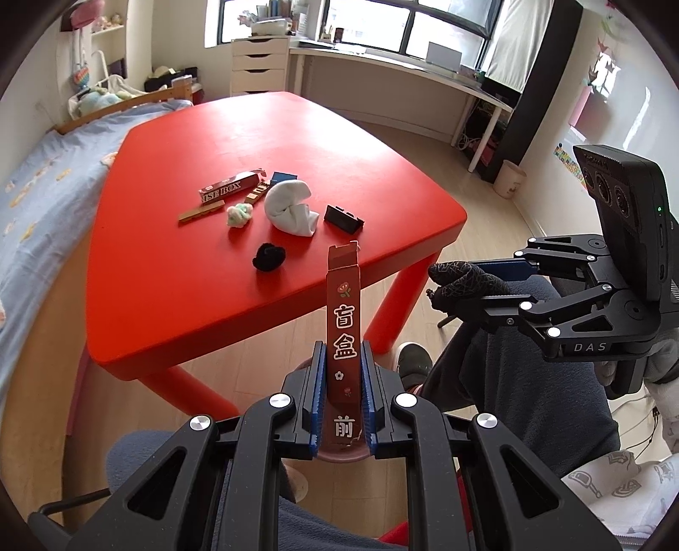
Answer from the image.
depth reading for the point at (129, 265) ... 21.0 cm
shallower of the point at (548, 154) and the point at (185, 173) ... the point at (185, 173)
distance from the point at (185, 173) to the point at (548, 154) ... 181.9 cm
